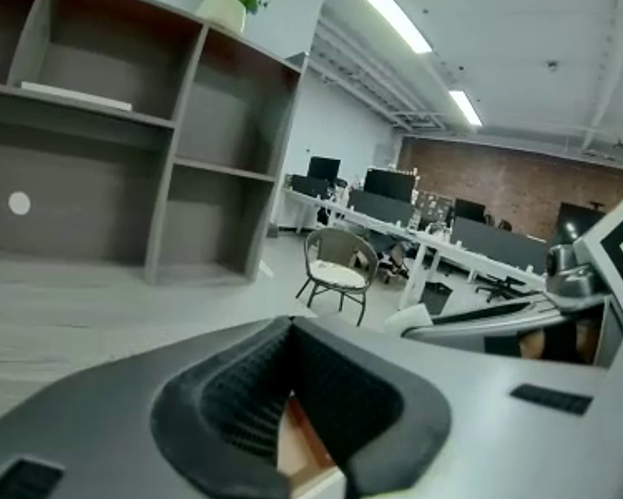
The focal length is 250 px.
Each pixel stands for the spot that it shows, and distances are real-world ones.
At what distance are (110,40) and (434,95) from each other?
4.51 meters

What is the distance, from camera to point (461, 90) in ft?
8.46

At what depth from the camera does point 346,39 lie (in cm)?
228.8

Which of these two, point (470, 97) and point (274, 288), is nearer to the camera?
point (274, 288)

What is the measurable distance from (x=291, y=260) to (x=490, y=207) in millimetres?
4046

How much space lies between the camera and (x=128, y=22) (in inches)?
11.65

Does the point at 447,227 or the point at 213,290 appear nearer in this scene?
the point at 213,290

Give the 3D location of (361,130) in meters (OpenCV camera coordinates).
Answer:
(1.024, -2.293, 4.541)

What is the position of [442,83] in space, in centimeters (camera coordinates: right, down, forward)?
(182.7, -211.1, 273.4)

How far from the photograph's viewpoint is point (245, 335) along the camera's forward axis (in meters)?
0.10

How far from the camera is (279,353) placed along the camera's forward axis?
106 mm

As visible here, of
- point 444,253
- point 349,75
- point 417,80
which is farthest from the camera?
point 349,75

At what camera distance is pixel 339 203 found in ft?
10.19

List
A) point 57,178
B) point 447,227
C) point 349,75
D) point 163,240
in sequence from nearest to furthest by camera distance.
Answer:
point 57,178 → point 163,240 → point 447,227 → point 349,75

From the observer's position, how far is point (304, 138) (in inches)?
150.91

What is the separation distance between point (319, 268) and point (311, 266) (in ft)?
0.20

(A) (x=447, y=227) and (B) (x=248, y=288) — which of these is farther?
(A) (x=447, y=227)

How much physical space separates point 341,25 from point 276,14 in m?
2.58

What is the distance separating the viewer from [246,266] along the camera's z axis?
66.6 centimetres

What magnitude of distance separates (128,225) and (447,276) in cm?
460.9

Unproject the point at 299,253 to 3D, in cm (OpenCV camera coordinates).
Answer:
(-15.8, 6.0, 348.7)

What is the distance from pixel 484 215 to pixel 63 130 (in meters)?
5.23

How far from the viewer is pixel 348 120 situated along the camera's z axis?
167.34 inches
